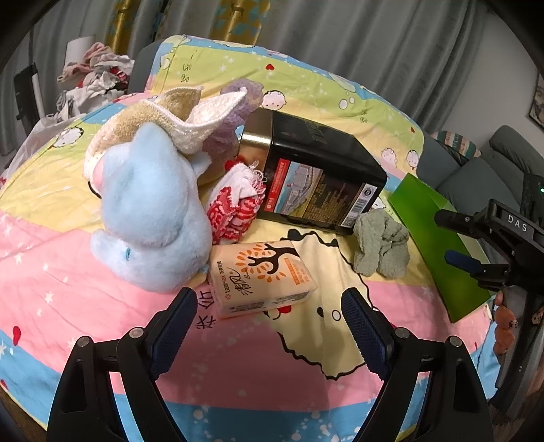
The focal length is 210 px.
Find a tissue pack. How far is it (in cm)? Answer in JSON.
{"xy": [262, 279], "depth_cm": 13.8}
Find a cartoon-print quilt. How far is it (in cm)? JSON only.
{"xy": [258, 360], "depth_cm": 11.7}
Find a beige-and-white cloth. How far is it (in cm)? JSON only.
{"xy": [163, 119], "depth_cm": 9.8}
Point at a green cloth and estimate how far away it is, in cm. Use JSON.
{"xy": [381, 245], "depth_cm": 20.8}
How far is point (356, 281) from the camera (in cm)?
20.1
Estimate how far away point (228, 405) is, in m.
0.09
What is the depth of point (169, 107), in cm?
14.6
